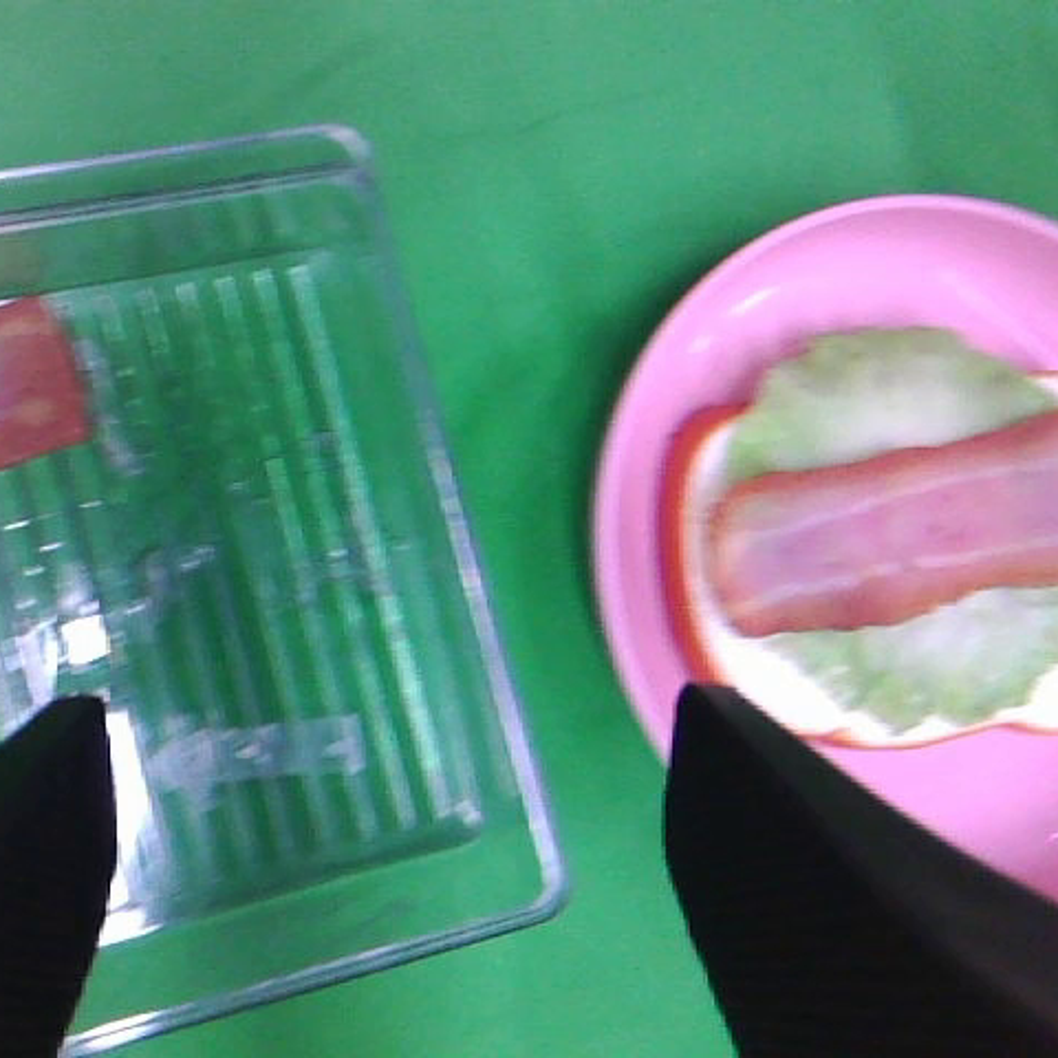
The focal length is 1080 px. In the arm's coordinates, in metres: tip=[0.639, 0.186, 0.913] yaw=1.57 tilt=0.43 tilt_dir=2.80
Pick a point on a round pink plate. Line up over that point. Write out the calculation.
Round pink plate: pixel (997, 274)
Spot straight below the gripper: (273, 618)
Offset right in the image ≈ 0.214 m
Offset up in the image ≈ 0.105 m
Image right, in the arm's axes = (cos(yaw), sin(yaw)) = (cos(1.57), sin(1.57)) = (0.001, 1.000)
Image up, in the arm's axes = (-sin(yaw), cos(yaw)) = (-1.000, 0.001)
Move = offset right * image right + offset up * image up = 0.214 * (0.001, 1.000) + 0.105 * (-1.000, 0.001) = (-0.105, 0.214) m
Target = tip + move = (0.639, 0.186) + (-0.105, 0.214) = (0.534, 0.400) m
Length of the move = sqrt((-0.105)^2 + 0.214^2) = 0.238 m
Lined up to begin with (within 0.02 m)? 0.238 >= 0.02, so no
